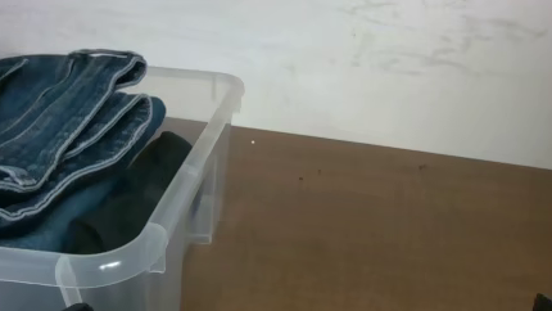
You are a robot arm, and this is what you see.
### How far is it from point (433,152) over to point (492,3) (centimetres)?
21

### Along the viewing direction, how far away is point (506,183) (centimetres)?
54

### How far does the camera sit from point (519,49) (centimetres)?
53

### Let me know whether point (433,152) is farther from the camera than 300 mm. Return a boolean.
True

